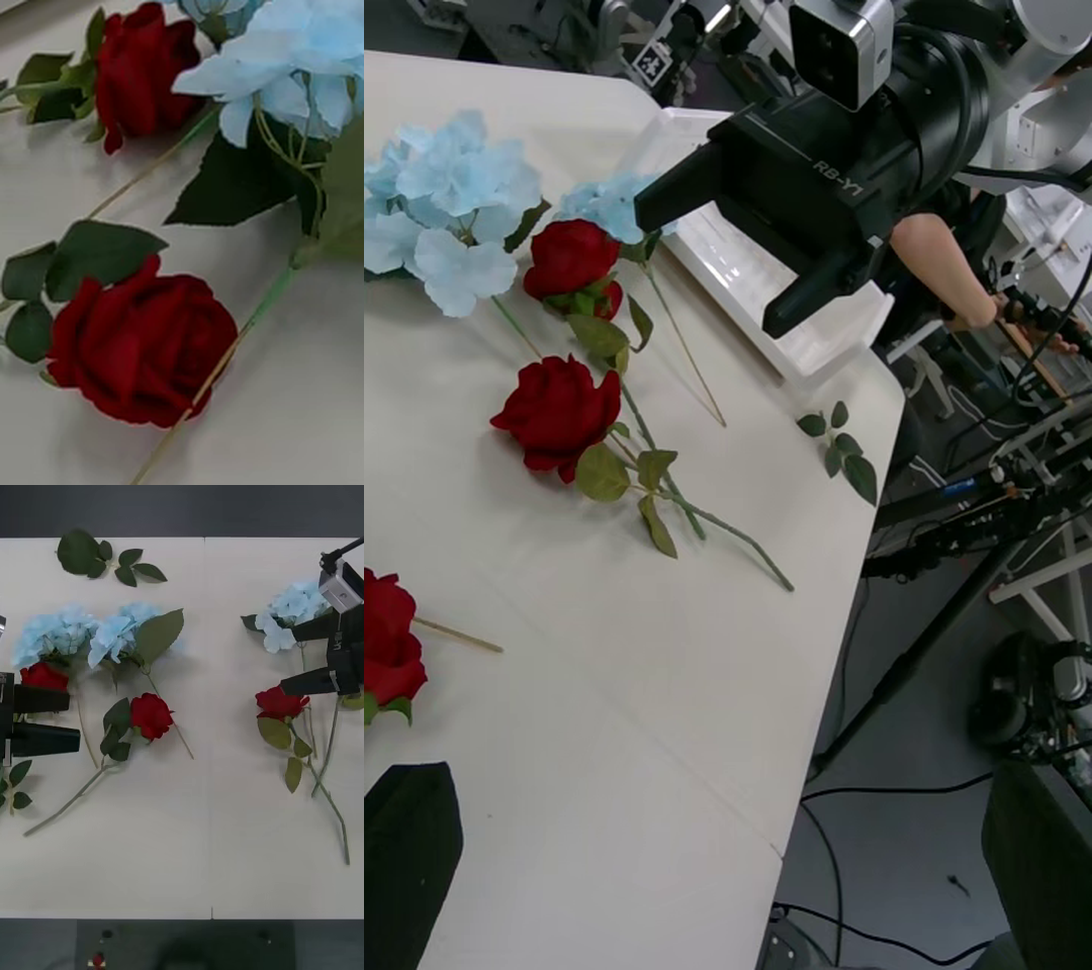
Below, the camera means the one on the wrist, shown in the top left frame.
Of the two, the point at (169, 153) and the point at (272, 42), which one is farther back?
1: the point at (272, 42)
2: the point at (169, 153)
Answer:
2: the point at (169, 153)
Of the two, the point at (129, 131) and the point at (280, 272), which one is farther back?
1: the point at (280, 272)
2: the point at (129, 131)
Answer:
2: the point at (129, 131)
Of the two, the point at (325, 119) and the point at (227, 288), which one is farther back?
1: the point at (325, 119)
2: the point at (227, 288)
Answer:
2: the point at (227, 288)
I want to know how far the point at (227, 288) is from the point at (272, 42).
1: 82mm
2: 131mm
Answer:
2: 131mm
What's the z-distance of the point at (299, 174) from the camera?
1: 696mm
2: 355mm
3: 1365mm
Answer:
2: 355mm
